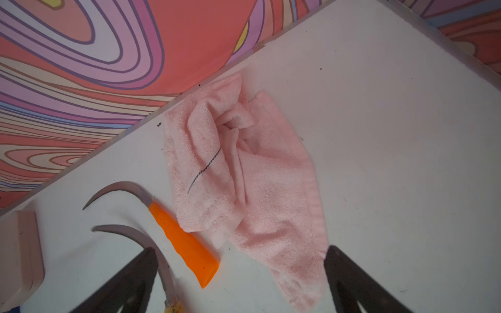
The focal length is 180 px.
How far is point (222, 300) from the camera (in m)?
0.217
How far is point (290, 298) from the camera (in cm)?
19.6
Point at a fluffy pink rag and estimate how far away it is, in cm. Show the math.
Pixel: (242, 171)
Endpoints: (176, 212), (316, 183)
Size in pixels = √((316 - 176)² + (212 - 183)²) = 143 px
Actual size ≈ 19.5 cm
Distance = focal length × actual size / size in pixels = 180 × 19.5 / 143 = 24.5 cm
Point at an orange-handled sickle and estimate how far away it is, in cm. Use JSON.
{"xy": [199, 259], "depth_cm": 22.4}
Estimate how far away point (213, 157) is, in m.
0.216
